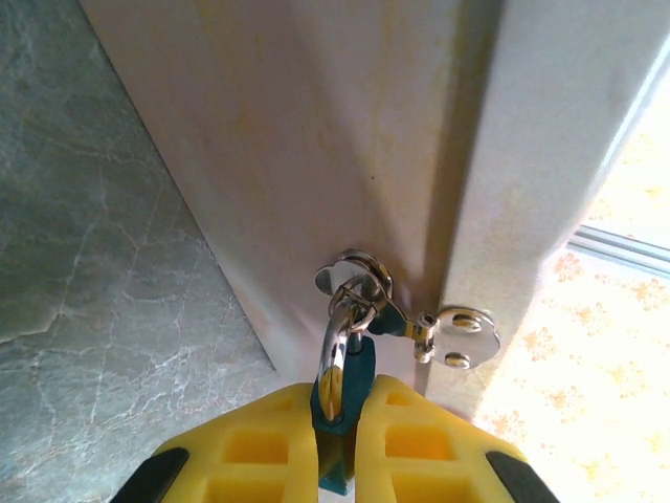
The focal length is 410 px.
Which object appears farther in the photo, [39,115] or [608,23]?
[39,115]

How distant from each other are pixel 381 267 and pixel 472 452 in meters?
0.036

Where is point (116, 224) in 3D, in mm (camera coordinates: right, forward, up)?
(-48, 93, 6)

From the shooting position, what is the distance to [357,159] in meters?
0.068

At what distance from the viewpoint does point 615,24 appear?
3.9 cm

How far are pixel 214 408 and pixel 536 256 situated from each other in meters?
0.135

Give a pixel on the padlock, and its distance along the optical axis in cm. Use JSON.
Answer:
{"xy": [359, 369], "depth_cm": 8.6}

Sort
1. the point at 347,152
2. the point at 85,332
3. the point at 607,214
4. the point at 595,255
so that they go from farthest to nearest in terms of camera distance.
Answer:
1. the point at 595,255
2. the point at 607,214
3. the point at 85,332
4. the point at 347,152

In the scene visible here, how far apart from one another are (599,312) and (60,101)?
2.496 ft

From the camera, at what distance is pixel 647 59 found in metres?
0.039

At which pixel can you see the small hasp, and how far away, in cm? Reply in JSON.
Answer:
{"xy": [351, 275], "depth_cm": 8.5}

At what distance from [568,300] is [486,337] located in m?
0.695

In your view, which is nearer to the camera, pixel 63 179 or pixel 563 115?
pixel 563 115

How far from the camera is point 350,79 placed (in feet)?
0.192

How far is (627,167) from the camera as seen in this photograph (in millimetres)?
546

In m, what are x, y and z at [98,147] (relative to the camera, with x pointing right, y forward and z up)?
(-0.047, 0.083, 0.021)

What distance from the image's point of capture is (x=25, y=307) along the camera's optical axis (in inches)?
3.20

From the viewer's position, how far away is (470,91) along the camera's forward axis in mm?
50

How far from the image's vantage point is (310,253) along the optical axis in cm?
9.5
